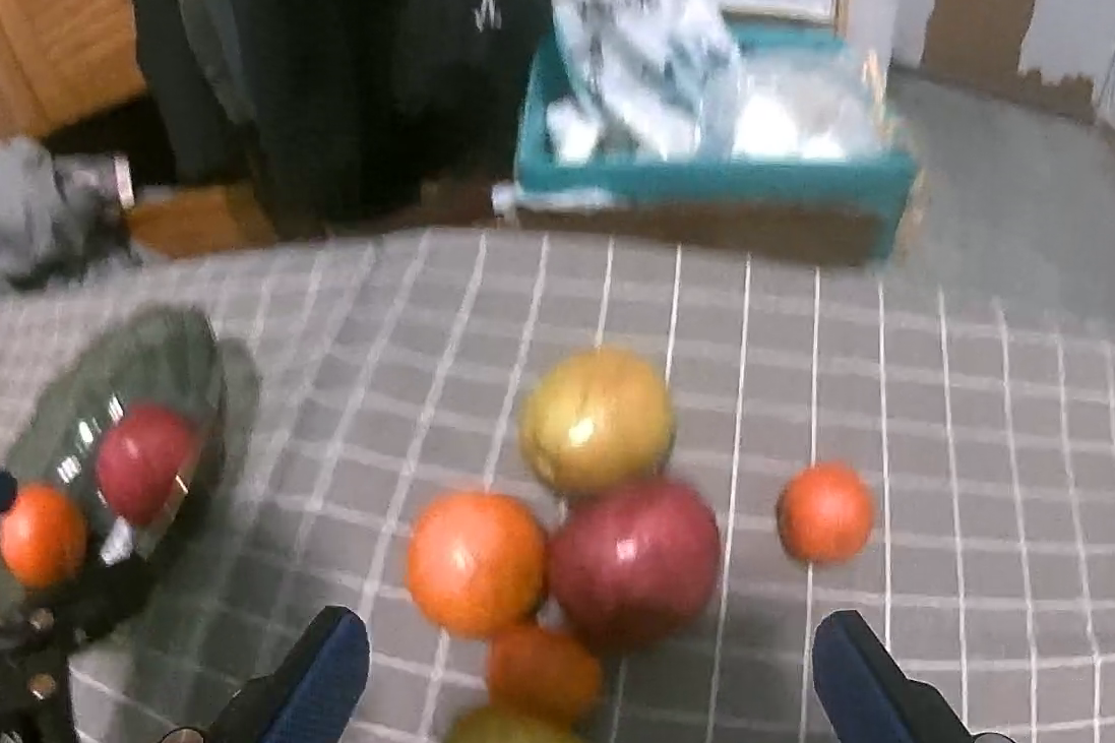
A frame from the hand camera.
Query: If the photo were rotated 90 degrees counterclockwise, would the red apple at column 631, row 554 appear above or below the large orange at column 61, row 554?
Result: above
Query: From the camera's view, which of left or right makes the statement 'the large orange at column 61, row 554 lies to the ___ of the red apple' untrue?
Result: right
